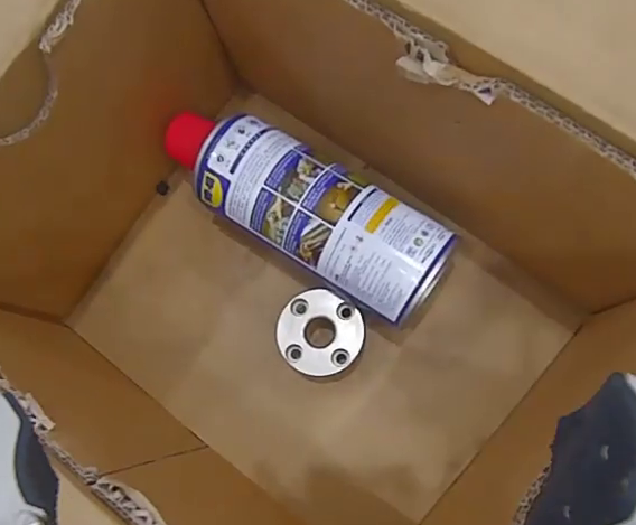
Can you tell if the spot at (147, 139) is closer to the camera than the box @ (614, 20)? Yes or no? no
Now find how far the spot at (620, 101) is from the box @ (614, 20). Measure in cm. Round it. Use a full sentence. Measured in 3D, the distance from the box @ (614, 20) to the spot at (620, 101) is 3 cm.
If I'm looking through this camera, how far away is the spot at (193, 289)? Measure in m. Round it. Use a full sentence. The camera sees the spot at (193, 289) at a depth of 0.38 m.
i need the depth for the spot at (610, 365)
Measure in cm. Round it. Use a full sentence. Seen from the camera, the spot at (610, 365) lies at a depth of 24 cm.
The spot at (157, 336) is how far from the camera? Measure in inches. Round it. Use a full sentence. Seen from the camera, the spot at (157, 336) lies at a depth of 15 in.
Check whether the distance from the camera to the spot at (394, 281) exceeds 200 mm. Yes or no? yes
